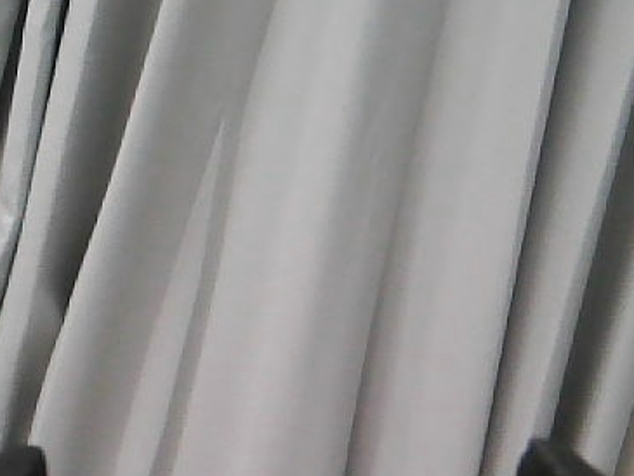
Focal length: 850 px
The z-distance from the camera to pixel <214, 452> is 77.7 centimeters.
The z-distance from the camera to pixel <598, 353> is 76.0 centimeters.
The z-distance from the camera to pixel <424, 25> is 77.8 centimeters.
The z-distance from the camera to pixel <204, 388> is 78.8 centimeters.
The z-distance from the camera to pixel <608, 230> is 76.7 centimeters.
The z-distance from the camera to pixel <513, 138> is 74.4 centimeters.
